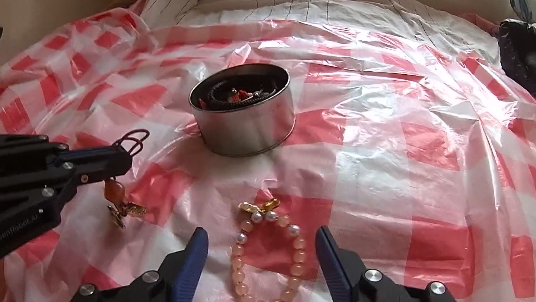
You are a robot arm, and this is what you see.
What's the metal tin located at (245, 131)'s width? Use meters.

The span of the metal tin located at (245, 131) from edge to edge is 0.087 meters.

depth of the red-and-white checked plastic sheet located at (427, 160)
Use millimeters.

The range from the camera to the red-and-white checked plastic sheet located at (427, 160) is 159 millimeters.

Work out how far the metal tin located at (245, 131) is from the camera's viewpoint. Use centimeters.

The metal tin located at (245, 131) has a depth from the camera of 18.9 centimeters.

